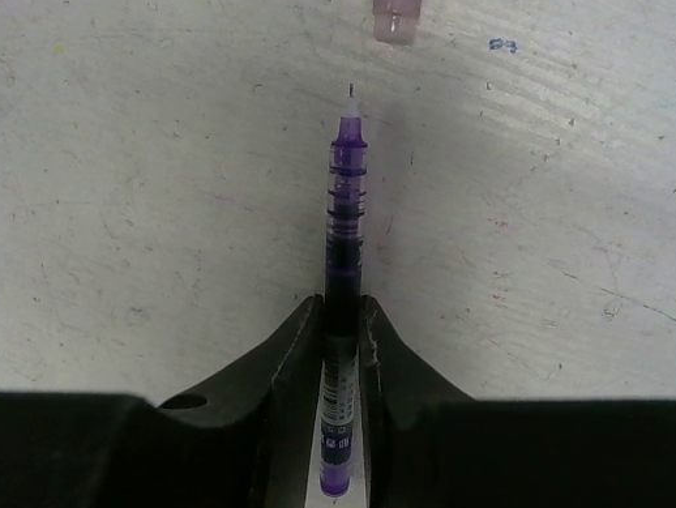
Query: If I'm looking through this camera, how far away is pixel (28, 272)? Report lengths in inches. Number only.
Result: 6.5
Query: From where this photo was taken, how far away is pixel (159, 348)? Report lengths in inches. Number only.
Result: 6.5
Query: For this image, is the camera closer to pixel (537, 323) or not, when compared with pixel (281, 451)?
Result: Nope.
